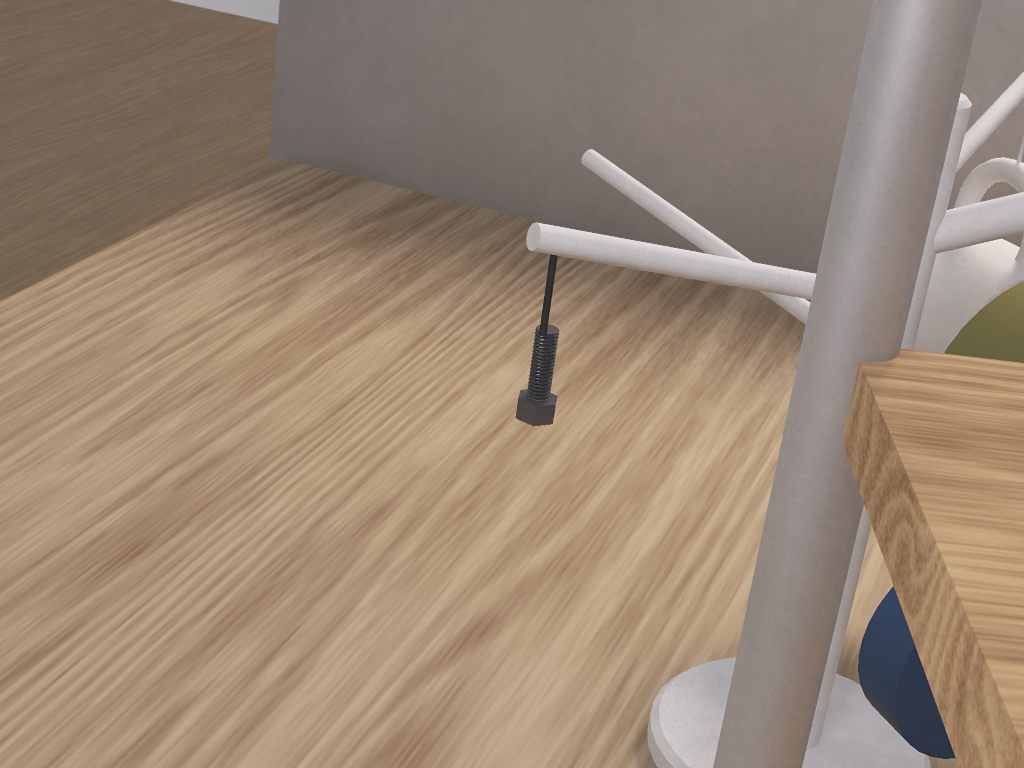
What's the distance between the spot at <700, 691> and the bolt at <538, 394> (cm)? 19.5
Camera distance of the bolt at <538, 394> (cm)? 57.0
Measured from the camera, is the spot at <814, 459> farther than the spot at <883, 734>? no
